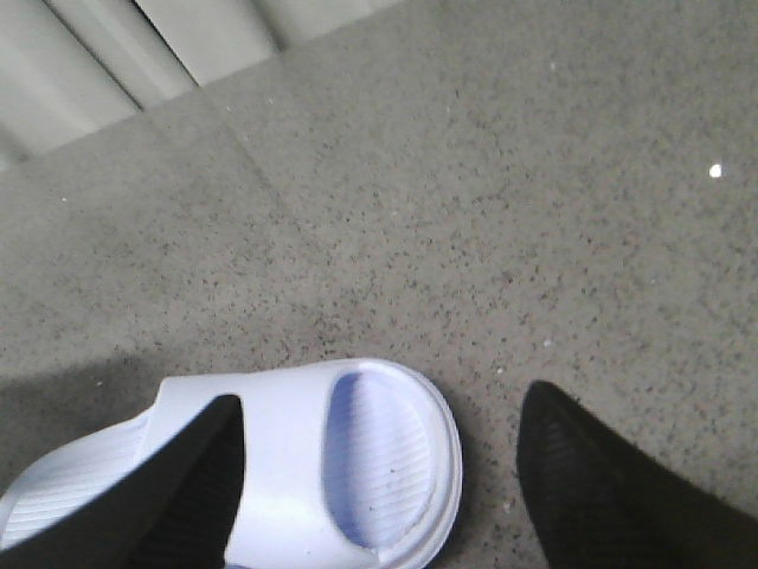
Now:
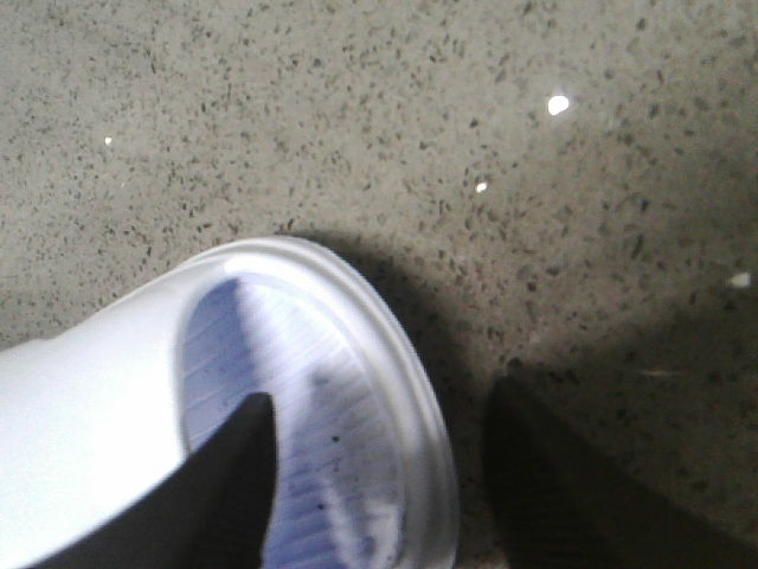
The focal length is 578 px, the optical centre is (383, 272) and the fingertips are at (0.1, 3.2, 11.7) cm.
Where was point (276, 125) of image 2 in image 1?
[394, 311]
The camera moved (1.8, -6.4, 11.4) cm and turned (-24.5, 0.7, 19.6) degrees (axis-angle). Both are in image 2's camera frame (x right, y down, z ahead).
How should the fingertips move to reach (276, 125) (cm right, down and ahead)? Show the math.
Match in image 1: (394, 311)
Lens distortion: small
Without the rotation = (394, 311) rotated by (24.5, -0.7, -19.6) degrees = (356, 54)
Disparity in x = 356 - 276 = 80 px
Pixels from centre = 356 - 383 = -27 px
Depth = (focal length * move right - pixels from centre * move ahead) / disparity = (578 * 1.8 - (-27) * 11.4) / 80 = (1040.4 - (-307.8)) / 80 = 1348.2 / 80 = 16.9 cm
Right of the camera = (x - centre x) * depth / focal length = (276 - 383) * 16.9 / 578 = -3.1 cm
Down from the camera = (y - centre y) * depth / focal length = (125 - 272) * 16.9 / 578 = -4.3 cm
From the fingertips = (right, down, depth) - fingertips = (-3.1, -4.3, 16.9) - (0.1, 3.2, 11.7) = (-3.2, -7.5, 5.2) cm
Is that point where the fingertips would close? no
